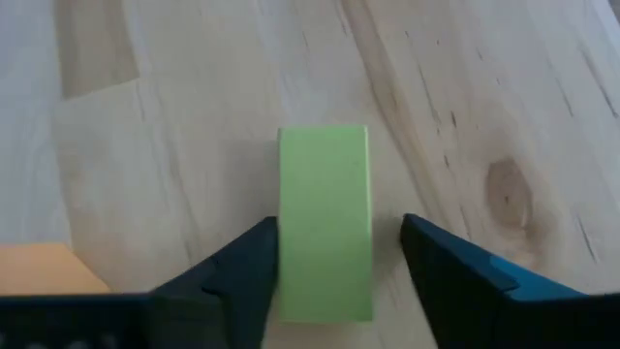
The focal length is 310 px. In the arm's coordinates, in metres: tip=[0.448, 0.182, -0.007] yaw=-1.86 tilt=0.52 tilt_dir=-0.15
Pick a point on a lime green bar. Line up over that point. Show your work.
Lime green bar: at (325, 246)
Going straight down, the gripper lands at: (346, 228)
Gap right in the picture ≈ -0.006 m
Gap up in the picture ≈ -0.005 m
Picture right, in the arm's axes = (cos(yaw), sin(yaw)) = (cos(-1.86), sin(-1.86)) = (-0.285, -0.958)
Picture up, in the arm's axes = (-sin(yaw), cos(yaw)) = (0.958, -0.285)
Move = gap right · picture right + gap up · picture up = -0.006 · (-0.285, -0.958) + (-0.005) · (0.958, -0.285) = (-0.003, 0.007) m
New position = tip + move = (0.448, 0.182) + (-0.003, 0.007) = (0.445, 0.189) m
Length of the move = √((-0.003)² + 0.007²) = 0.008 m
Lined up to begin with (within 0.02 m)? 0.008 < 0.02, so yes
